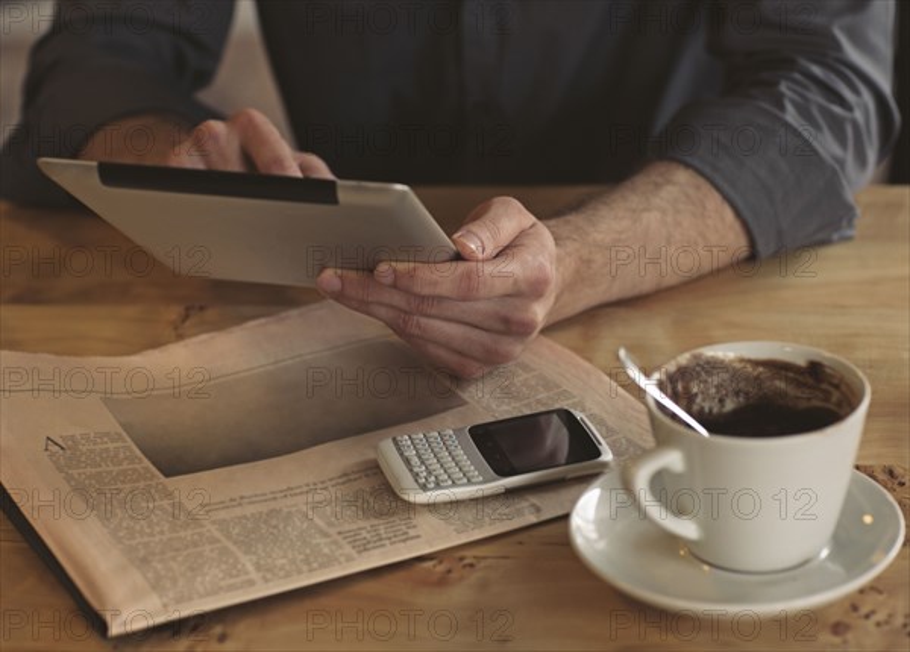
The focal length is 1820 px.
What depth would a depth sensor at the camera report for the teaspoon?

The teaspoon sits about 84cm away.

How far from the camera would you say the coffee cup is?

I'd say 80cm.

So which is further, the white saucer or the point at (883, 234)?

The point at (883, 234), by depth.

How far into the scene is the tablet computer, counting from the camera?

Depth: 98cm.

